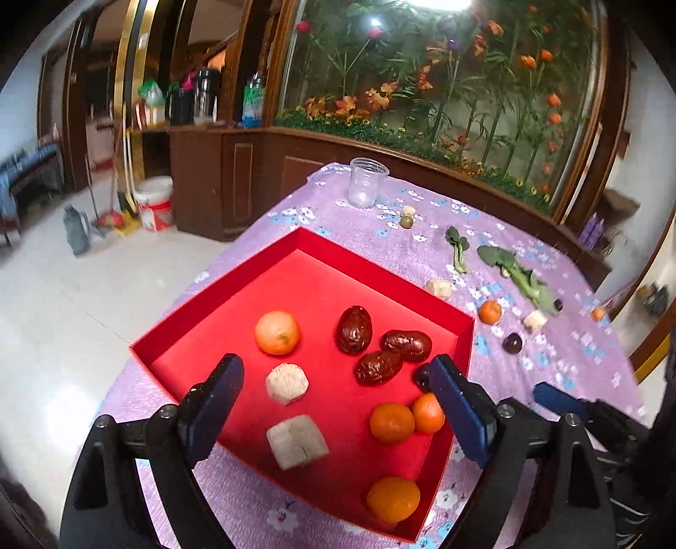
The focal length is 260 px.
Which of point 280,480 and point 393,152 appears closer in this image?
point 280,480

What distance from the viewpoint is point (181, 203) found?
1.42 metres

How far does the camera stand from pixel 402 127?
1.16m

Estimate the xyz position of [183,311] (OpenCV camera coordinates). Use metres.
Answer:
(-0.125, 0.022, 0.184)

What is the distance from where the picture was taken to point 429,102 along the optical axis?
102.9 cm

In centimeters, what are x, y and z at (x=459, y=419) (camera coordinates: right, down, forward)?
(4.4, 4.8, 7.6)

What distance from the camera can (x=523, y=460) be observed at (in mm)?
44

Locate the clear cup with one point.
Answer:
(366, 182)

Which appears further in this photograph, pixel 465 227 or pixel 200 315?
pixel 465 227

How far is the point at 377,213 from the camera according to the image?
0.49 meters

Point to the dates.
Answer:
(354, 330)

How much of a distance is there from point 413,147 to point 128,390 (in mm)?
1453

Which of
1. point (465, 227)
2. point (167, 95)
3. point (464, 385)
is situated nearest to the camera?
point (464, 385)

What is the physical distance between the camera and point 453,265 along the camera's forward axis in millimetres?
400

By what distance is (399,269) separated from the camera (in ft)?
1.17

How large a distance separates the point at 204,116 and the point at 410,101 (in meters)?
1.20

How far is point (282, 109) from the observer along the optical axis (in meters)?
1.19

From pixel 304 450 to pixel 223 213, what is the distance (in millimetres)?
1553

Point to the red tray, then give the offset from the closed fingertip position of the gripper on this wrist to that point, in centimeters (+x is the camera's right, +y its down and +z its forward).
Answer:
[249,270], offset (-8.8, -4.9, 12.2)

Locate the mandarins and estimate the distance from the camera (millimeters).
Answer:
(392,422), 162 millimeters

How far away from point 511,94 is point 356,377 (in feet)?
5.18
